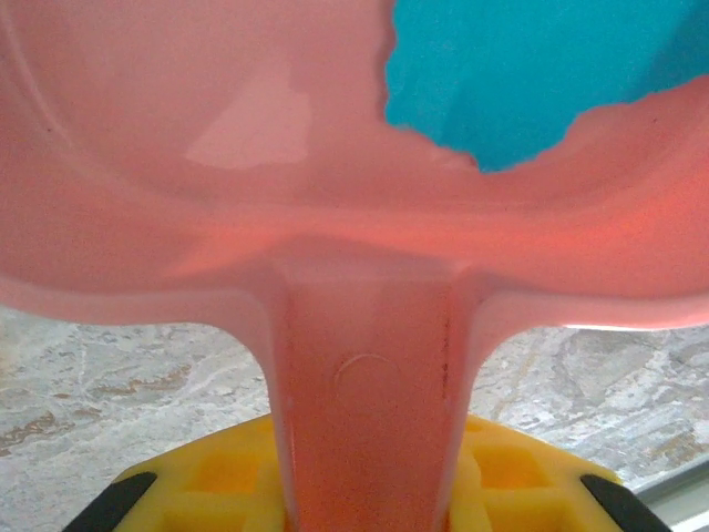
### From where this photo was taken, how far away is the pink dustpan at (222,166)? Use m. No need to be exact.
0.08 m

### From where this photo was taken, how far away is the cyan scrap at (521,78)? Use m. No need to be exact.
0.08 m

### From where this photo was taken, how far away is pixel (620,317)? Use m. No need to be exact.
0.05 m

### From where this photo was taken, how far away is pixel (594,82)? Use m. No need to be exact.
0.08 m

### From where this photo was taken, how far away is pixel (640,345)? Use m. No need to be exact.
0.13 m

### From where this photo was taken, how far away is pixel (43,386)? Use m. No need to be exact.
0.14 m

